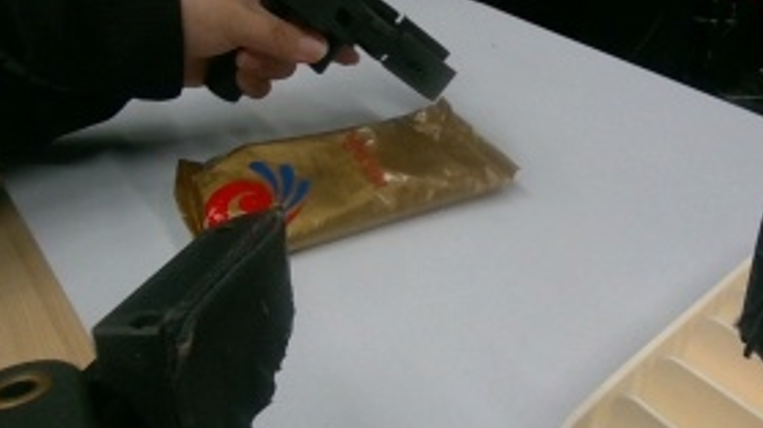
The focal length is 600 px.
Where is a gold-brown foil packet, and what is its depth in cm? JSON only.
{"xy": [358, 176], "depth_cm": 35.0}
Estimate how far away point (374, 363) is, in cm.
27.5
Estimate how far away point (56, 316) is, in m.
0.30
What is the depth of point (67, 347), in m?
0.28
